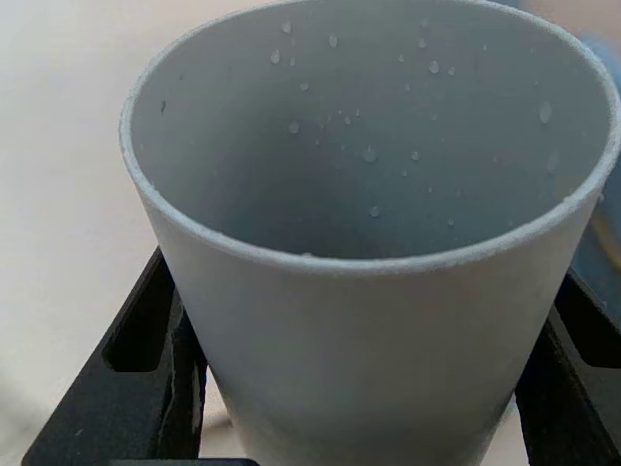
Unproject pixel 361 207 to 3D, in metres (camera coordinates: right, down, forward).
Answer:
(0.012, -0.006, 0.125)

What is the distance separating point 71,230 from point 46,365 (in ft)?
0.382

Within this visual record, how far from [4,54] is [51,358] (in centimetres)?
17.1

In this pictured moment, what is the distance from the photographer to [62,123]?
19.0cm

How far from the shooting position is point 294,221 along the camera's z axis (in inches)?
5.23

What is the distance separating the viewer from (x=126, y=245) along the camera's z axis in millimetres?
219

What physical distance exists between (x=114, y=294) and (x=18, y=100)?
0.090m

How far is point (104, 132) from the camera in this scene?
0.192 meters

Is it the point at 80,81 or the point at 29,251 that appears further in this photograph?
the point at 29,251

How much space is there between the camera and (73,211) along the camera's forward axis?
213 millimetres

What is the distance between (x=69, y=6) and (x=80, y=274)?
0.117 metres

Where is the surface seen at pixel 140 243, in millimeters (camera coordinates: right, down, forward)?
(-72, 4, 218)

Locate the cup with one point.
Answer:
[366, 263]

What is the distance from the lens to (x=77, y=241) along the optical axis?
0.223 meters

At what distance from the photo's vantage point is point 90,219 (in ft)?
0.701

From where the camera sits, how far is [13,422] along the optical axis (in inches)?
11.48
